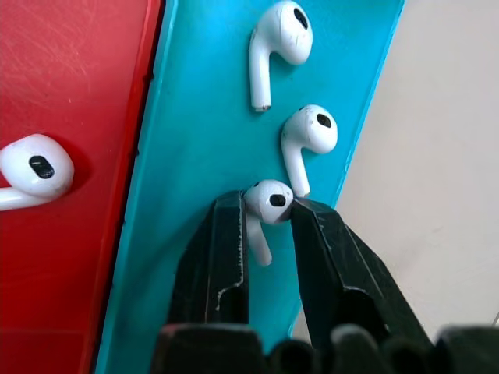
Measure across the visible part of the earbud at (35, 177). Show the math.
Physical span ≈ 1.8 cm
Opposite edges: (29, 136), (39, 204)
Span in the image = √((39 − 29)² + (204 − 136)²) = 69 px
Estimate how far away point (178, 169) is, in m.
0.096
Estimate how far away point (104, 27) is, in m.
0.085
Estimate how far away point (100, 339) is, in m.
0.086
